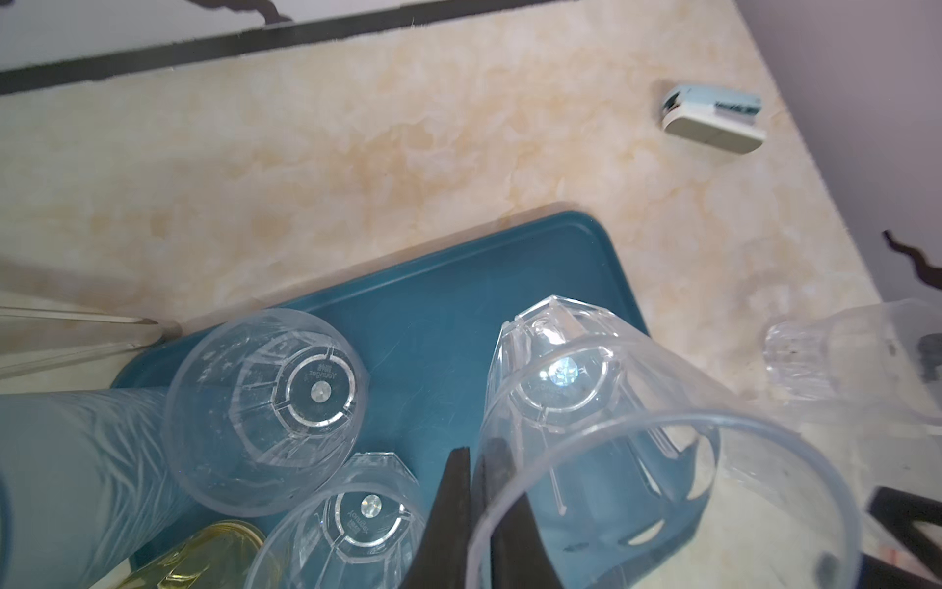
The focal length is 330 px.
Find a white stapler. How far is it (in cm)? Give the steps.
Pixel: (713, 118)
Endpoints: (661, 106), (757, 126)
Size in the image = √((757 - 661)² + (126 - 106)²) = 98 px
Real size ≈ 9.6 cm
Distance from the camera = focal length × real size / size in the image = 330 × 9.6 / 98 = 32.3 cm
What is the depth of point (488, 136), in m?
0.30
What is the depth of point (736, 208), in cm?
34.3
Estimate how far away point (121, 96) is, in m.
0.25
